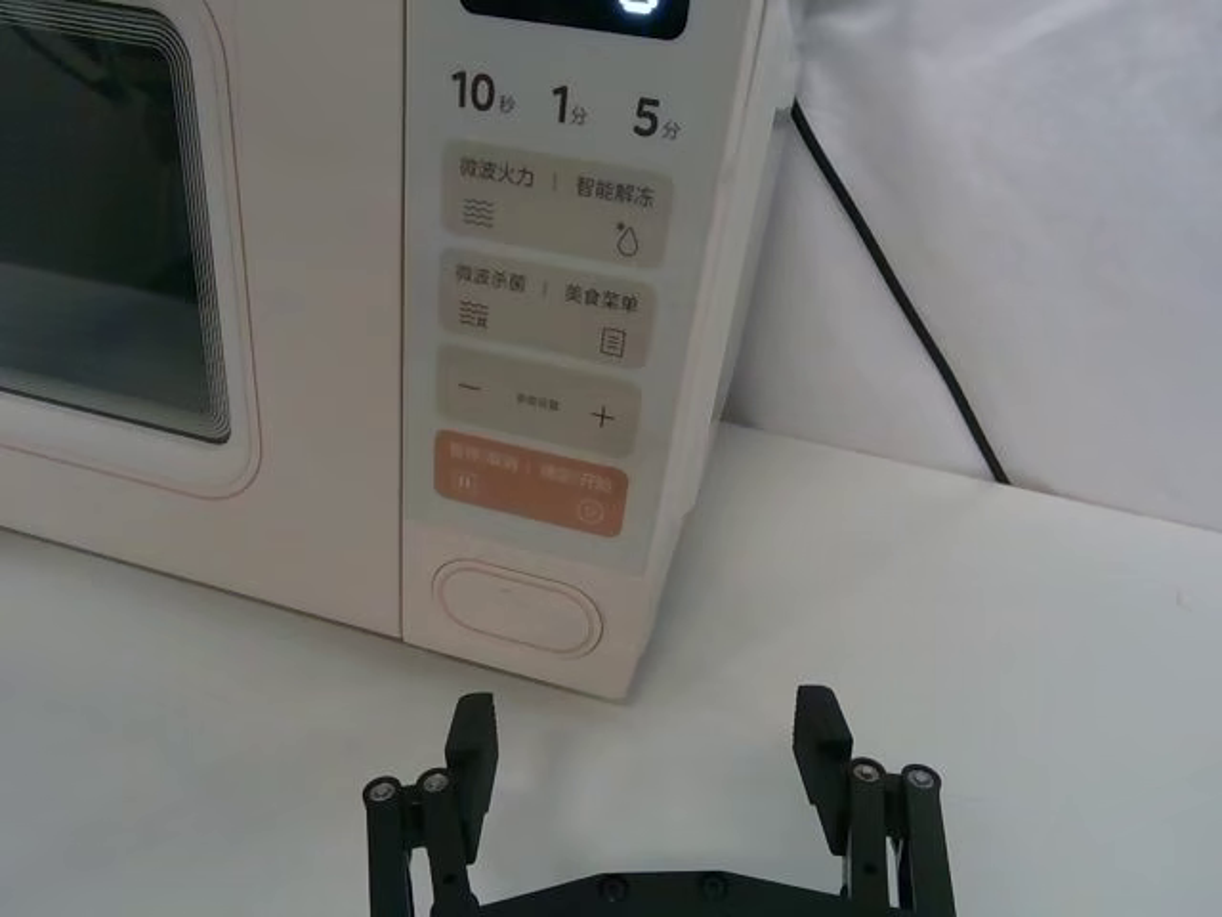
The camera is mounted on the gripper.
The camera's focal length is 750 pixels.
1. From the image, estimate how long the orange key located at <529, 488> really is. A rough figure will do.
2 inches
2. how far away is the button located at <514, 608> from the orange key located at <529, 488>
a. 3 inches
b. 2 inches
b. 2 inches
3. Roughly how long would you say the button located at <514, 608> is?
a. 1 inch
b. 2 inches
b. 2 inches
